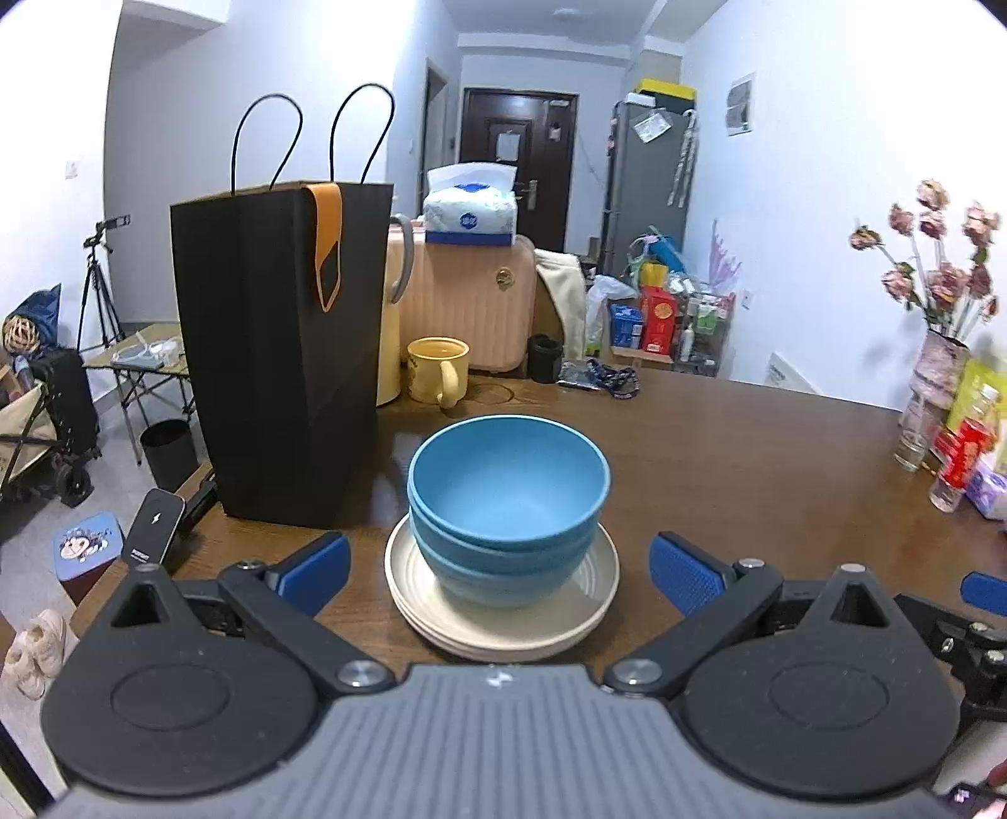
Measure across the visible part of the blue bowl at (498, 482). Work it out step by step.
Actual span ~ 15.3 cm
Edges: (408, 482), (610, 482)
Apparent span = 610 - 408 = 202 px
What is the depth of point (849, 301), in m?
1.20
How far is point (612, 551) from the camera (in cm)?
41.3
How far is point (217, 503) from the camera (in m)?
0.47
